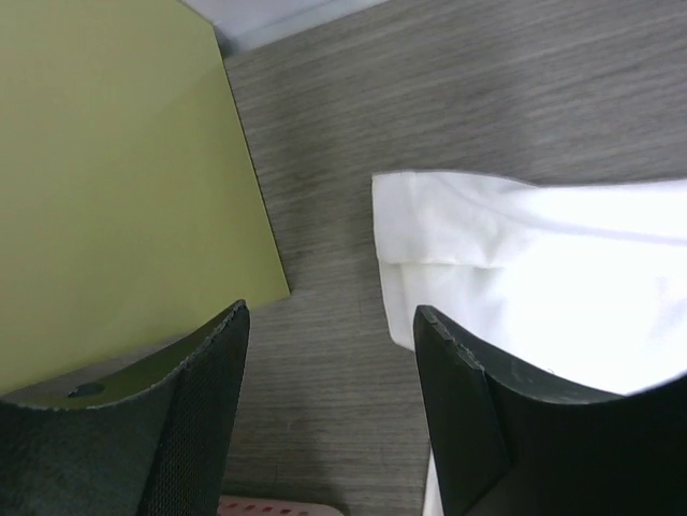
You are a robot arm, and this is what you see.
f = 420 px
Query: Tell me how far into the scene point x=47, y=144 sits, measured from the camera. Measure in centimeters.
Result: 11.7 cm.
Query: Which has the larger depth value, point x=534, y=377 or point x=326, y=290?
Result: Point x=326, y=290.
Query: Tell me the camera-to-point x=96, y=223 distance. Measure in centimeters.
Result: 12.6 cm.
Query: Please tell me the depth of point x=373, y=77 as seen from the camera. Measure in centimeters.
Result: 19.3 cm.
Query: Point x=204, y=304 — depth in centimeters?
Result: 16.1 cm.
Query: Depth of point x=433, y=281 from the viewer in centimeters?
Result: 18.2 cm.
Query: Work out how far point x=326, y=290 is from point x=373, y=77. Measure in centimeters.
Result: 10.3 cm.
